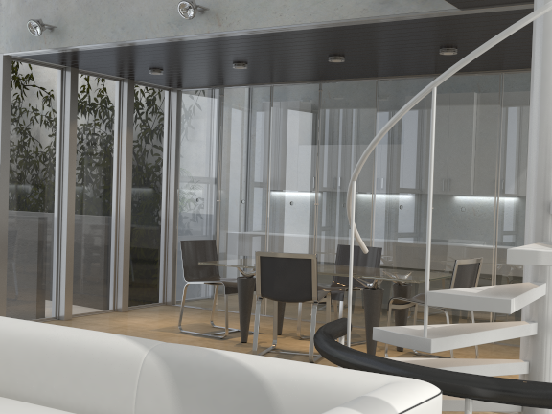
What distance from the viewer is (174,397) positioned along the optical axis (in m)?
3.53

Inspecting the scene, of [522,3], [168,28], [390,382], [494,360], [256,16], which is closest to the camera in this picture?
[390,382]

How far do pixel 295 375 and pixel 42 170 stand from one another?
615 cm

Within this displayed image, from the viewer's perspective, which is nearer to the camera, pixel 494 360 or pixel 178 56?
pixel 494 360

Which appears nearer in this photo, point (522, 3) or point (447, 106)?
point (522, 3)

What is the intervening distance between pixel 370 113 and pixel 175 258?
3.14 m

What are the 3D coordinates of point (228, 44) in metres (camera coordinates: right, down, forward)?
(-0.41, -1.41, 7.38)

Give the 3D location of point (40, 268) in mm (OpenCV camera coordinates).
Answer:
(-2469, 649, 8833)

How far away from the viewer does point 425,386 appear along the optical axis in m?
3.08

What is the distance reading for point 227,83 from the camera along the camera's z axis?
32.6 feet

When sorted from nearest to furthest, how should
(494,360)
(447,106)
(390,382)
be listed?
(390,382) → (494,360) → (447,106)

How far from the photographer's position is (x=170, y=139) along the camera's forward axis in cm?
1057

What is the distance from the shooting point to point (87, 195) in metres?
9.40

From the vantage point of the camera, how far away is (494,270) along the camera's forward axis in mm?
8501

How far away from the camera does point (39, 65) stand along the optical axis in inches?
344

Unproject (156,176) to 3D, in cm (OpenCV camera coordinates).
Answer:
(-147, -37, 1042)

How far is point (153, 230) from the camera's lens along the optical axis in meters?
10.4

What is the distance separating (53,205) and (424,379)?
20.6 feet

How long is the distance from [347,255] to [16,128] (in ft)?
11.8

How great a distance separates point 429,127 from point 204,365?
19.0 ft

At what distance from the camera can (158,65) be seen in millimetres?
8682

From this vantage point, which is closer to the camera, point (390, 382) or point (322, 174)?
point (390, 382)

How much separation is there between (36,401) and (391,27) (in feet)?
12.9
